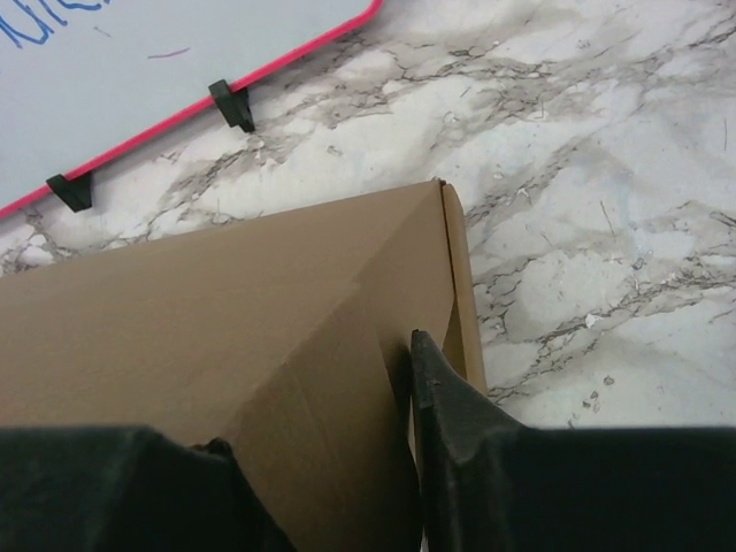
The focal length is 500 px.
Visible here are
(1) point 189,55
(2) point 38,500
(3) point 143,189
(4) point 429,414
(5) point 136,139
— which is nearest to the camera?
(2) point 38,500

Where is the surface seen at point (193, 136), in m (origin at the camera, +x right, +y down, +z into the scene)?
(-0.136, -0.110, 0.402)

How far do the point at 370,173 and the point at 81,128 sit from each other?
0.217m

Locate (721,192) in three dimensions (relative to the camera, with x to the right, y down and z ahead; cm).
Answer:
(20.9, -4.9, 27.8)

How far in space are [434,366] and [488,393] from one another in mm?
213

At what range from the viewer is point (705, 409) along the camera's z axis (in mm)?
268

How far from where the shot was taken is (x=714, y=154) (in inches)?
11.10

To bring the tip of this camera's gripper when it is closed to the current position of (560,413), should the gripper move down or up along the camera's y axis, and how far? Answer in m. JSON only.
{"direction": "down", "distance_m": 0.063}

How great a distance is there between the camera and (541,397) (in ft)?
0.975

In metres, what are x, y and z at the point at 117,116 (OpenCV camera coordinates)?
(-0.181, -0.116, 0.374)

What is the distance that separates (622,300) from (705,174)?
9.0cm

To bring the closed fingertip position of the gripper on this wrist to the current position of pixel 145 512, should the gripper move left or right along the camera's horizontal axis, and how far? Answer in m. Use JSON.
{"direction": "left", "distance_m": 0.022}

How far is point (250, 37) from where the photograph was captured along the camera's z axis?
34.1 centimetres

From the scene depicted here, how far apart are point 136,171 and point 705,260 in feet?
1.363

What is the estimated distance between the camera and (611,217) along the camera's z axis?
297 mm

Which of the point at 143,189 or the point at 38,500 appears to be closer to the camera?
the point at 38,500

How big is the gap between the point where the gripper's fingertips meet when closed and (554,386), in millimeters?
188

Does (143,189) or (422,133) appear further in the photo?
(143,189)

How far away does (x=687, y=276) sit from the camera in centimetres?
27.9

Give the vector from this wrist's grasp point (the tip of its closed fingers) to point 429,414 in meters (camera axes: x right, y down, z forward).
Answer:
(0.005, 0.004, -0.064)

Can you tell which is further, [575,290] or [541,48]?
[541,48]

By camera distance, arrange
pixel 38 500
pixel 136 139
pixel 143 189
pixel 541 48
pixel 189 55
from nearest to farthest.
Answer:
1. pixel 38 500
2. pixel 541 48
3. pixel 189 55
4. pixel 136 139
5. pixel 143 189

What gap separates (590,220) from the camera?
0.300 metres

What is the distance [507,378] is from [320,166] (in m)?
0.197

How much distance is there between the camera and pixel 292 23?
33.6 cm

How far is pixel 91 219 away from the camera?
0.425 m

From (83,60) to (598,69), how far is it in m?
0.343
